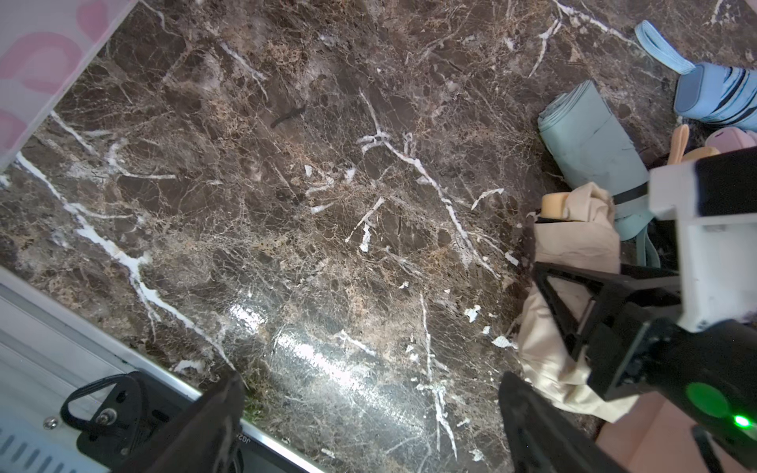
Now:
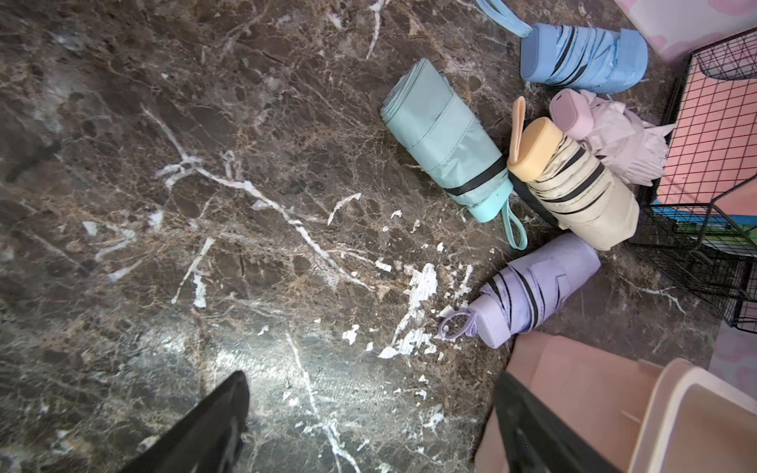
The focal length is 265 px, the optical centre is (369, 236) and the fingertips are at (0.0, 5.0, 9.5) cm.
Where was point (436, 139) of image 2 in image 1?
[589, 152]
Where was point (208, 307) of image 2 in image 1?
[368, 253]
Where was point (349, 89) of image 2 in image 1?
[510, 99]
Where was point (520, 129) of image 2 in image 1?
[680, 157]
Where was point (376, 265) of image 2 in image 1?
[505, 257]
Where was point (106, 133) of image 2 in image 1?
[333, 105]
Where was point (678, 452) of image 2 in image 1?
out of view
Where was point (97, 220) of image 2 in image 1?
[313, 166]
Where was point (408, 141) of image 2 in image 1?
[560, 150]
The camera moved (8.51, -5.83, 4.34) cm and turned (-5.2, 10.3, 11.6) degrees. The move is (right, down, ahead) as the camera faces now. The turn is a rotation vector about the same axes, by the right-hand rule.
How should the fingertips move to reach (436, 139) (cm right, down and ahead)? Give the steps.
Same point in image 1: (589, 152)
Lens distortion: small
Without the rotation = (589, 152) rotated by (5.2, -10.3, -11.6) degrees = (504, 101)
Disparity in x = 504 - 436 = 68 px
Pixels from centre = 504 - 369 = 135 px
Depth = (focal length * move right - pixels from centre * move ahead) / disparity = (265 * 8.51 - 135 * 4.34) / 68 = (2255.15 - 585.9) / 68 = 1669.25 / 68 = 24.5 cm
Right of the camera ≈ 6.2 cm
Down from the camera ≈ -8.4 cm
From the fingertips = (right, down, depth) - fingertips = (6.2, -8.4, 24.5) - (0.0, 5.0, 9.5) = (6.2, -13.4, 15.0) cm
Between the fingers? no
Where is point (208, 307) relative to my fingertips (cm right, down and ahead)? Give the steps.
Same point in image 1: (368, 253)
Lens distortion: small
Without the rotation = (368, 253) rotated by (5.2, -10.3, -11.6) degrees = (321, 234)
Disparity in x = 321 - 208 = 113 px
Pixels from centre = 321 - 369 = -48 px
Depth = (focal length * move right - pixels from centre * move ahead) / disparity = (265 * 8.51 - (-48) * 4.34) / 113 = (2255.15 - (-208.32)) / 113 = 2463.47 / 113 = 21.8 cm
Right of the camera ≈ -13.2 cm
Down from the camera ≈ 5.5 cm
From the fingertips = (right, down, depth) - fingertips = (-13.2, 5.5, 21.8) - (0.0, 5.0, 9.5) = (-13.2, 0.5, 12.3) cm
Between the fingers? no
